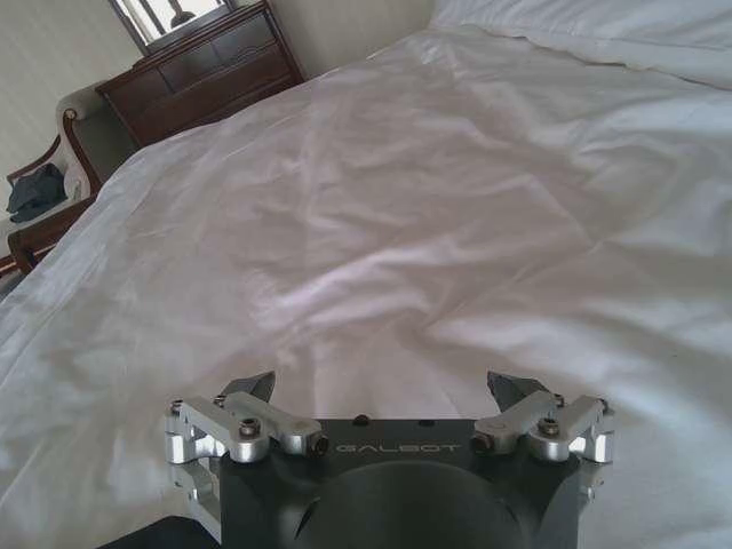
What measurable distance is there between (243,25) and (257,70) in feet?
0.810

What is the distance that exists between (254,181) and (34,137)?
3.347 m

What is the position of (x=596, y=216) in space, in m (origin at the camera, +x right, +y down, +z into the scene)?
(0.195, -0.052, 0.369)

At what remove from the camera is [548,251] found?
0.364 metres

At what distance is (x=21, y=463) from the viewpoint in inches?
16.29

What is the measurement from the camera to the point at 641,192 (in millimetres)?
367

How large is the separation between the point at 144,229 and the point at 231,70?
89.06 inches

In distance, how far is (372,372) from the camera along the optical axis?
0.320 metres

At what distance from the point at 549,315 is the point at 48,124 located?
3.852 meters

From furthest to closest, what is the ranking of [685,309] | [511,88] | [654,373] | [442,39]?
1. [442,39]
2. [511,88]
3. [685,309]
4. [654,373]

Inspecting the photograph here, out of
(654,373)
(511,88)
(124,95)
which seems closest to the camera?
(654,373)

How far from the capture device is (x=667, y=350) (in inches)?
9.41

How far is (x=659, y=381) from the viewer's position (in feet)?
0.751

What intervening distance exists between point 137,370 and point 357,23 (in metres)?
3.159

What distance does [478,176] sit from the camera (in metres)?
0.493

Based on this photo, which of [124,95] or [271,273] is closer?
[271,273]

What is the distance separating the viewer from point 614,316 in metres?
0.268

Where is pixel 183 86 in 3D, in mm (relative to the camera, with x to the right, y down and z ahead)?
(-1074, -1173, 2705)

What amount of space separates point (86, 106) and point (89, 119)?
0.115m

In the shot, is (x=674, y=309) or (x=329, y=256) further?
(x=329, y=256)

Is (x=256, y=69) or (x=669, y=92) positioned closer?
(x=669, y=92)

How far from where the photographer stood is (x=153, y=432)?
378 millimetres

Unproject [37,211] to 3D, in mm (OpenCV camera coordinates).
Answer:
(-2103, -445, 2894)
